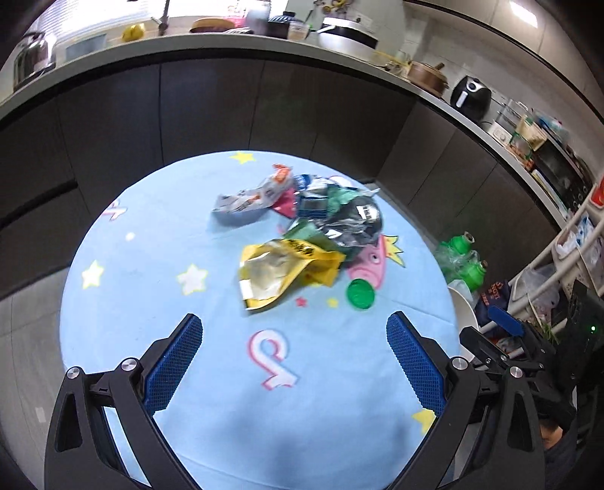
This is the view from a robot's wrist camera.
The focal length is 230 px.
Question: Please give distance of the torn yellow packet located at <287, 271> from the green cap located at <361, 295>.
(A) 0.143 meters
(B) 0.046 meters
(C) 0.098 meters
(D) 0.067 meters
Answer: C

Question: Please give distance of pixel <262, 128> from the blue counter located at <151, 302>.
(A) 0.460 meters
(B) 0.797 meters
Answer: B

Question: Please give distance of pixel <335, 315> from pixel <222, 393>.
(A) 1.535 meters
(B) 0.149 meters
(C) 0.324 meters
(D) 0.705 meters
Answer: B

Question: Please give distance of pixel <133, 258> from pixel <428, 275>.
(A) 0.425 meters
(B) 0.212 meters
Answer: A

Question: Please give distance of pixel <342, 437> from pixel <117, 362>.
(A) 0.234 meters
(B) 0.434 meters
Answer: A

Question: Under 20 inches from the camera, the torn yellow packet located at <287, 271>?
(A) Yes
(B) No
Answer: A

